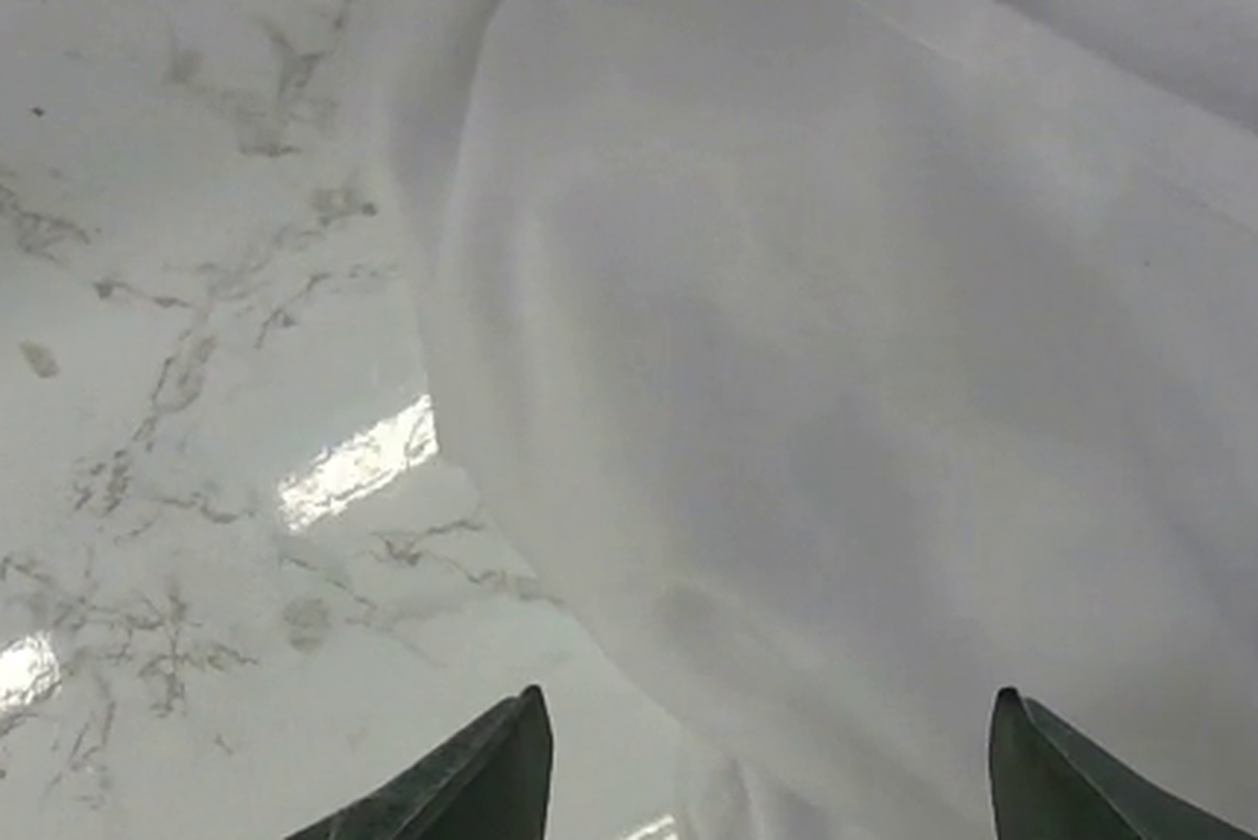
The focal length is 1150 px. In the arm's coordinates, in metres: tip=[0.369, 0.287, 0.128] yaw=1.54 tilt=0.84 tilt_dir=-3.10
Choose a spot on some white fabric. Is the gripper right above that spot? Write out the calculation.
White fabric: pixel (1069, 285)
Spot straight below the gripper: (813, 649)
Gap right in the image ≈ 0.057 m
Gap up in the image ≈ 0.079 m
Image right, in the arm's axes = (cos(yaw), sin(yaw)) = (cos(1.54), sin(1.54)) = (0.031, 1.000)
Image up, in the arm's axes = (-sin(yaw), cos(yaw)) = (-1.000, 0.031)
Move = gap right · image right + gap up · image up = 0.057 · (0.031, 1.000) + 0.079 · (-1.000, 0.031) = (-0.077, 0.059) m
New position = tip + move = (0.369, 0.287) + (-0.077, 0.059) = (0.292, 0.346) m
Length of the move = √((-0.077)² + 0.059²) = 0.097 m
Lined up (within 0.02 m)? 0.097 ≥ 0.02, so no
